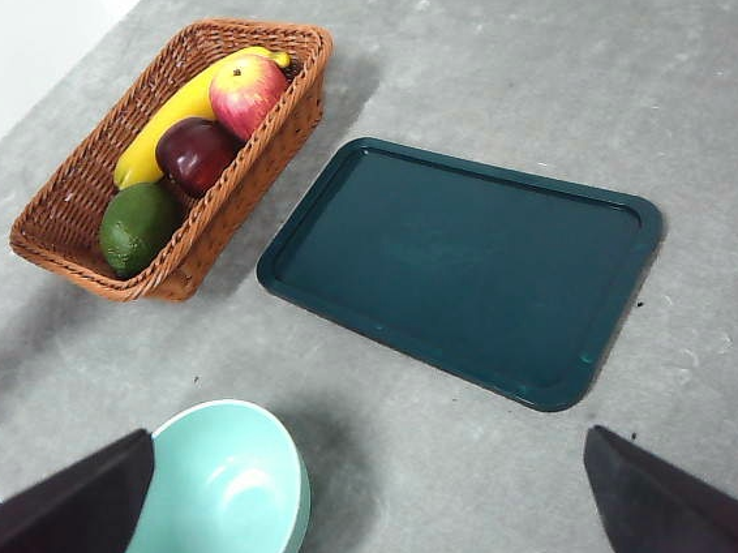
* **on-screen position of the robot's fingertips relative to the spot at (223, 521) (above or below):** Above.
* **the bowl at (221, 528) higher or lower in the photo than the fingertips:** Lower.
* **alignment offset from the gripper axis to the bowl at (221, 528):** 93 millimetres left, 193 millimetres down.
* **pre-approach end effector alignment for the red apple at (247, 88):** 100 millimetres left, 63 millimetres up.
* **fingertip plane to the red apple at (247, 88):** 413 millimetres.
